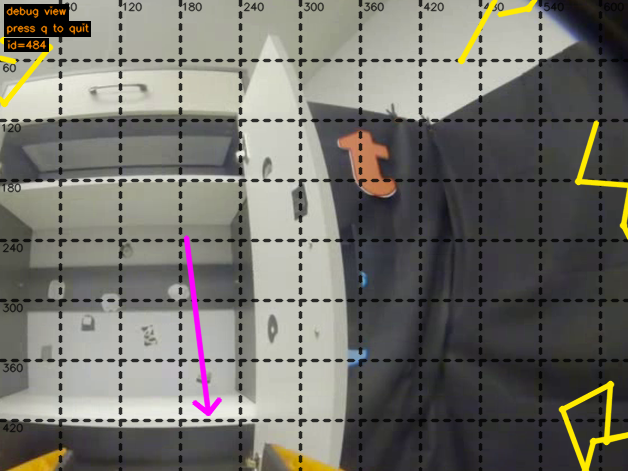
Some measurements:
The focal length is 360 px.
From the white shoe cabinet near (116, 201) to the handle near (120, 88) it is 25 centimeters.
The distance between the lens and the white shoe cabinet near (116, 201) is 57 centimeters.
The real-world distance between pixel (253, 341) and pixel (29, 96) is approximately 67 centimeters.
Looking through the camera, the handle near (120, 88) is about 54 centimeters away.
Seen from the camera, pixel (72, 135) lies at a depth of 54 centimeters.
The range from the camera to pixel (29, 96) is 46 centimeters.
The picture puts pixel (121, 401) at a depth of 51 centimeters.
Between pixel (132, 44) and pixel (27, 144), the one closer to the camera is pixel (27, 144).
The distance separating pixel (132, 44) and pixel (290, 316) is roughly 236 centimeters.
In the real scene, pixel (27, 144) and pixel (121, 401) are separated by 63 centimeters, point to point.
